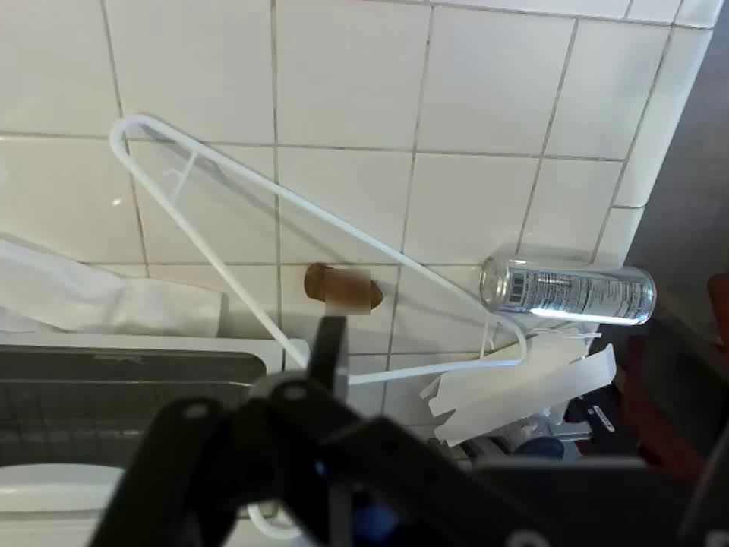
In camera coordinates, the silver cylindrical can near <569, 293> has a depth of 507 millimeters.
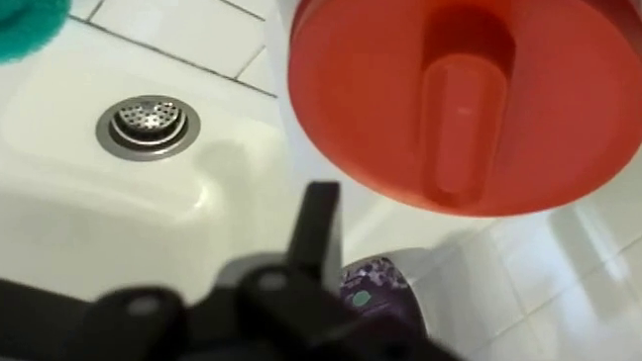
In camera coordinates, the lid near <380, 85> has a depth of 231 millimeters.
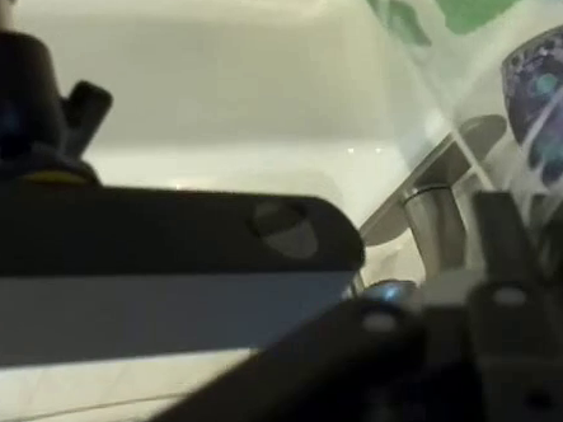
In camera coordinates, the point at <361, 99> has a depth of 947 millimeters.
